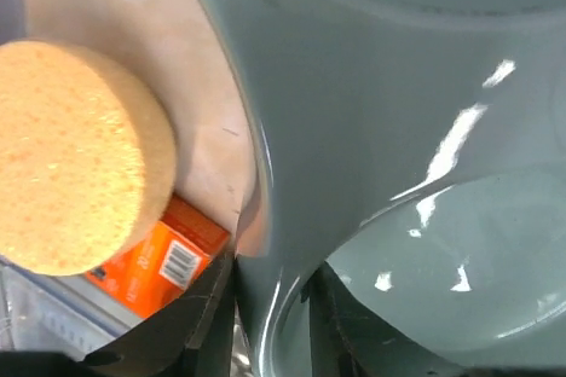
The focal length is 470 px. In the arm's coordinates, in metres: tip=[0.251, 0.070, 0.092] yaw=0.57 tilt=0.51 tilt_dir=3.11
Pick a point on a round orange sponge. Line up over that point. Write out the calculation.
Round orange sponge: at (61, 144)
Going straight down, the gripper lands at: (347, 165)
Gap right in the picture ≈ -0.117 m
Gap up in the picture ≈ 0.008 m
Picture right, in the arm's axes = (cos(yaw), sin(yaw)) = (cos(0.57), sin(0.57)) = (0.842, 0.540)
Picture up, in the arm's axes = (-sin(yaw), cos(yaw)) = (-0.540, 0.842)
Move = gap right × picture right + gap up × picture up = -0.117 × (0.842, 0.540) + 0.008 × (-0.540, 0.842) = (-0.103, -0.056) m
Goal = tip + move = (0.251, 0.070) + (-0.103, -0.056) = (0.148, 0.014) m
Length of the move = √((-0.103)² + (-0.056)²) = 0.117 m
Lined up already (within 0.02 m)? 0.117 ≥ 0.02, so no
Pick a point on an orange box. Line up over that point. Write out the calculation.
Orange box: at (144, 278)
Going straight down, the gripper lands at: (347, 165)
Gap right in the picture ≈ -0.114 m
Gap up in the picture ≈ -0.093 m
Picture right, in the arm's axes = (cos(yaw), sin(yaw)) = (cos(0.57), sin(0.57)) = (0.842, 0.540)
Picture up, in the arm's axes = (-sin(yaw), cos(yaw)) = (-0.540, 0.842)
Move = gap right × picture right + gap up × picture up = -0.114 × (0.842, 0.540) + (-0.093) × (-0.540, 0.842) = (-0.046, -0.140) m
Goal = tip + move = (0.251, 0.070) + (-0.046, -0.140) = (0.205, -0.070) m
Length of the move = √((-0.046)² + (-0.140)²) = 0.147 m
Lined up already (within 0.02 m)? 0.147 ≥ 0.02, so no
